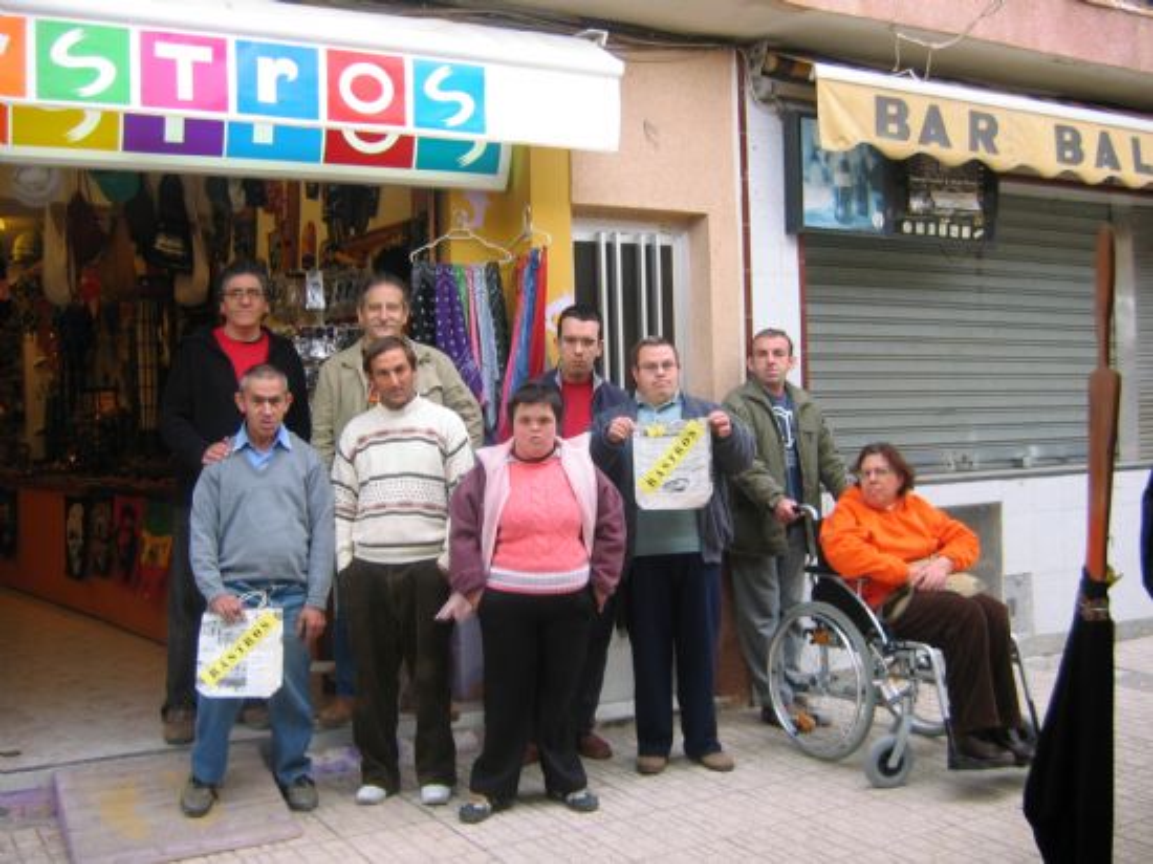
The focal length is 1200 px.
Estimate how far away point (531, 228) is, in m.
5.887
